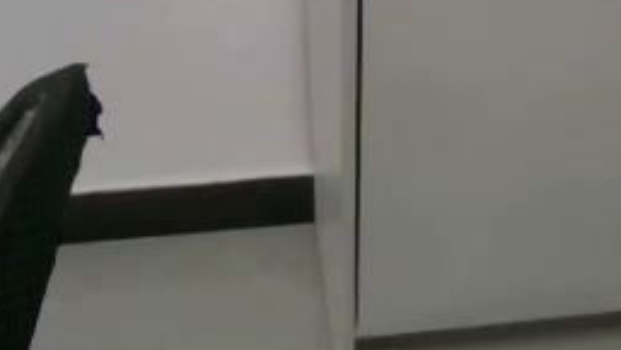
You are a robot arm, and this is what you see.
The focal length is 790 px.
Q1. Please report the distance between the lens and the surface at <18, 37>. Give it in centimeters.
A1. The estimated depth of the surface at <18, 37> from the camera is 58.5cm.

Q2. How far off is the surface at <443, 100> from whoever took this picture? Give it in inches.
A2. The camera sees the surface at <443, 100> at a depth of 15.9in.

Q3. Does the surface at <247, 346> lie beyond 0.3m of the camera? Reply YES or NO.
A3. YES

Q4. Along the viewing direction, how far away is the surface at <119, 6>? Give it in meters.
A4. The z-distance from the camera to the surface at <119, 6> is 0.579m.

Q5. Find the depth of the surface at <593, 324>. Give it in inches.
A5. The distance from the camera to the surface at <593, 324> is 25.2in.

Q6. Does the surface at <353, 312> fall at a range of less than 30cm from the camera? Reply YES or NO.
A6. NO

